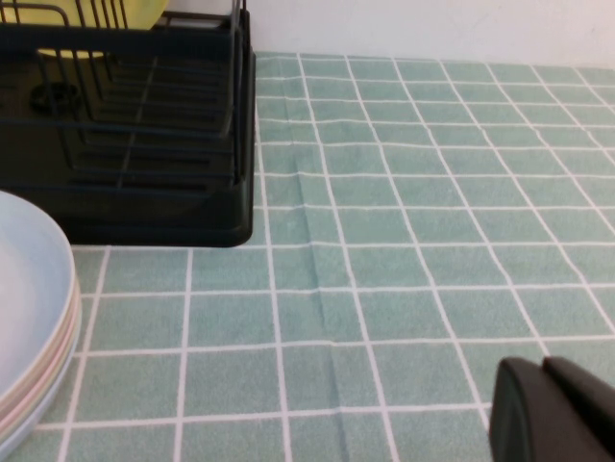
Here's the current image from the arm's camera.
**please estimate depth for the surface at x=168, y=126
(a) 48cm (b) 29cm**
(a) 48cm

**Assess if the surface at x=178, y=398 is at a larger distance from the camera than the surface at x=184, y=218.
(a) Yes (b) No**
(b) No

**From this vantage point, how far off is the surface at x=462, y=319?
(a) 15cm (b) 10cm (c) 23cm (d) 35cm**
(d) 35cm

